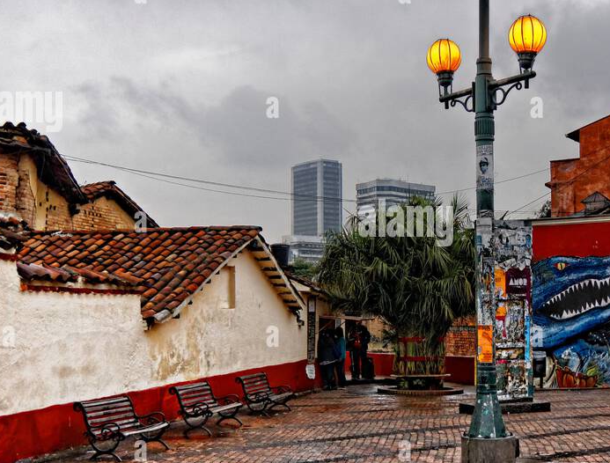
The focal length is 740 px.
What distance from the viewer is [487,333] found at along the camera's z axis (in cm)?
909

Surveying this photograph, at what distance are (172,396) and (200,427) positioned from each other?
43.8 inches

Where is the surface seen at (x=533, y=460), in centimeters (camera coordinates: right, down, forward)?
(291, 294, 902)

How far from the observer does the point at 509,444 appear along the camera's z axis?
868cm

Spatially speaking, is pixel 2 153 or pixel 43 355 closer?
pixel 43 355

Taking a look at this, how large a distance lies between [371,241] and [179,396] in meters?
9.37

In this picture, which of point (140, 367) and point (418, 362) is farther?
point (418, 362)

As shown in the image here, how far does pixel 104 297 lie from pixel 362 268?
383 inches

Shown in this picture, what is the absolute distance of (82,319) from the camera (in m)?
11.5

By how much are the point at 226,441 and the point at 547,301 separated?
13671 mm

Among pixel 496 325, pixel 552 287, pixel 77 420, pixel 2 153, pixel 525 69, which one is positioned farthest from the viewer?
pixel 552 287

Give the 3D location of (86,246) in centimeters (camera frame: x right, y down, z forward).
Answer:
(-479, 37, 1721)

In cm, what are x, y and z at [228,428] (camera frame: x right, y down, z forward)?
(-131, 344, 1301)

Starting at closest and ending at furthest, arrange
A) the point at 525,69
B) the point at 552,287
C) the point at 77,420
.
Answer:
the point at 525,69 < the point at 77,420 < the point at 552,287

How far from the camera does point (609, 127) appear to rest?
29.1 meters

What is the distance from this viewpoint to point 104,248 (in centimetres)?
1707

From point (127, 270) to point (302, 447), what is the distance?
6516mm

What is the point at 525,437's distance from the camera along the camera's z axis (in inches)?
425

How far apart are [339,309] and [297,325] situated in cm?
218

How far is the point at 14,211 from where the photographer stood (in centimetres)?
1854

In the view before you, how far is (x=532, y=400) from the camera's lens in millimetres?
13894

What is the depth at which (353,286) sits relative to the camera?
810 inches

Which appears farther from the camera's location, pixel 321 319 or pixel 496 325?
pixel 321 319
